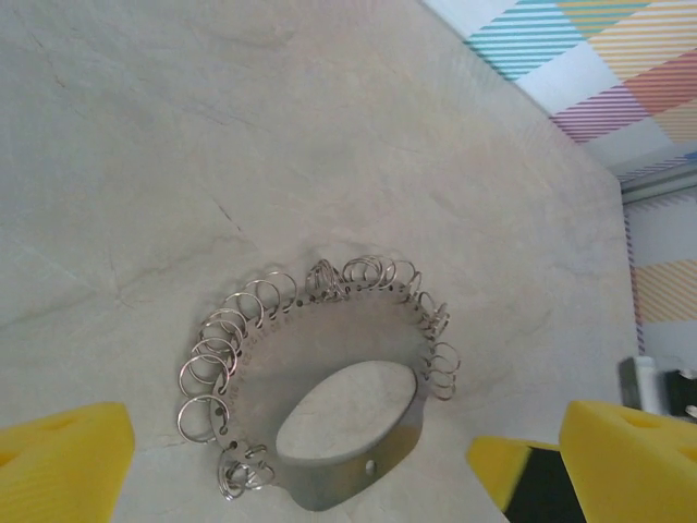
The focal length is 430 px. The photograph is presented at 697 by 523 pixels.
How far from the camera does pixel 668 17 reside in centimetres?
39.1

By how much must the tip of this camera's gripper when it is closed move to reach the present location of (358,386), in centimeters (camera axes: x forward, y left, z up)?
(16.9, -0.9, -4.0)

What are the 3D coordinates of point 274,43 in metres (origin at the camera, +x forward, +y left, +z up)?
(0.272, 0.043, 0.141)

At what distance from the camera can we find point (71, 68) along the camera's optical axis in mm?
193

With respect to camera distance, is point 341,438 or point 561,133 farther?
point 561,133

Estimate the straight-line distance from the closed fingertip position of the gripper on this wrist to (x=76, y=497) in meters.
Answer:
0.052

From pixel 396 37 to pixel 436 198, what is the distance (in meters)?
0.139

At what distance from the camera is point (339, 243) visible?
10.79 inches

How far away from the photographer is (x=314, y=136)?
27.8cm

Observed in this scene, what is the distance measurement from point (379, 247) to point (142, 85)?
0.170 m

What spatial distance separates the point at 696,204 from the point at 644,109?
0.696 feet

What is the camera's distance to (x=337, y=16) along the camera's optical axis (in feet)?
1.026

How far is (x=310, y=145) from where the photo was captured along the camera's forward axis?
10.80 inches

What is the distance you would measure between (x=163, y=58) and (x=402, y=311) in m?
0.209

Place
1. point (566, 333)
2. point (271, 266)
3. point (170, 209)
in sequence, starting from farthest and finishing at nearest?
point (566, 333), point (271, 266), point (170, 209)

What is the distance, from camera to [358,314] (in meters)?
0.273

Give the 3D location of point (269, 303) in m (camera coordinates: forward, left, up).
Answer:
(0.235, 0.040, -0.022)

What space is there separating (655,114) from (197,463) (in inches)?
24.22

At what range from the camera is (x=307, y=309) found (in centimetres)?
24.9

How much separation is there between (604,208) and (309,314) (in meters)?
0.517

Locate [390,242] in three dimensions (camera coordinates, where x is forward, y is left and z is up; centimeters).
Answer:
(30.4, -3.4, 1.5)

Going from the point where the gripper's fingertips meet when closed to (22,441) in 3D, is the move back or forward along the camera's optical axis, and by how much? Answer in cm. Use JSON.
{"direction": "back", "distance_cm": 2.0}

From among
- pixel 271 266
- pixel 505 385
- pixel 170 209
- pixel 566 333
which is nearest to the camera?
pixel 170 209

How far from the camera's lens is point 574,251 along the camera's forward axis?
0.495 meters

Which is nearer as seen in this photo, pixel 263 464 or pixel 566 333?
pixel 263 464

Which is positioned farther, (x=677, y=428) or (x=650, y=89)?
(x=650, y=89)

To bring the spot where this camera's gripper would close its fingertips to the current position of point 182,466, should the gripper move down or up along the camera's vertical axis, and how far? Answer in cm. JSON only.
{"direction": "down", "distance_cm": 5.6}
